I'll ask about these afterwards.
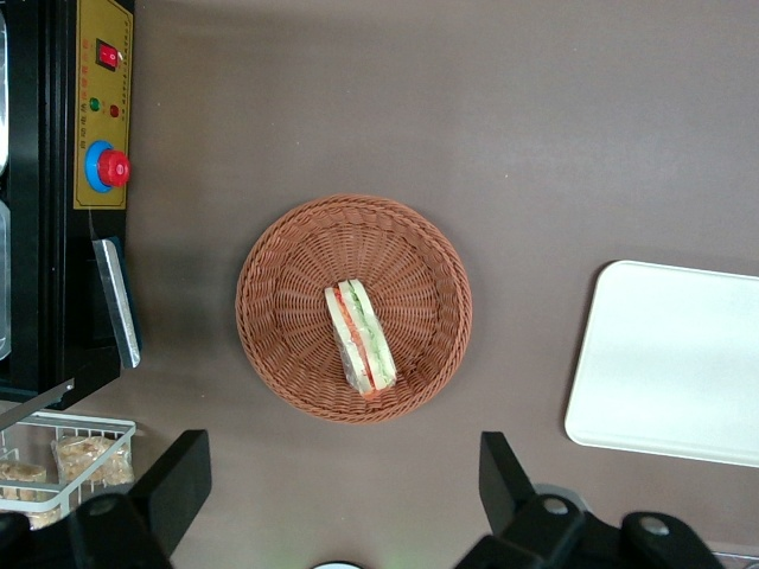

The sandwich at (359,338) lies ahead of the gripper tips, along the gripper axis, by fifteen inches.
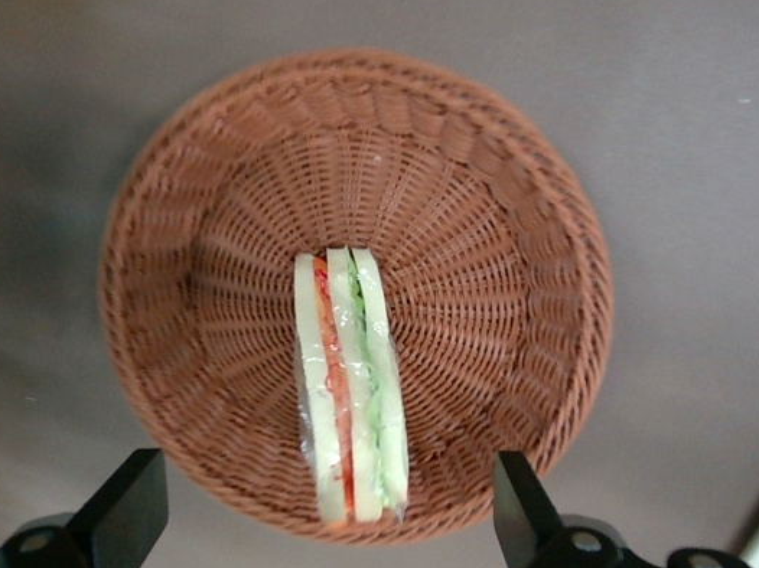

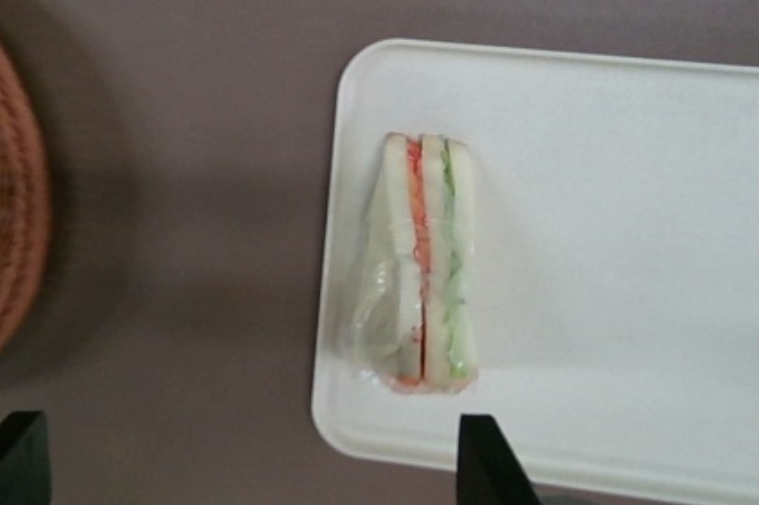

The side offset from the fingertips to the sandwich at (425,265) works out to three inches to the right.
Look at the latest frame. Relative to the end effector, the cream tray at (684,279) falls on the right.
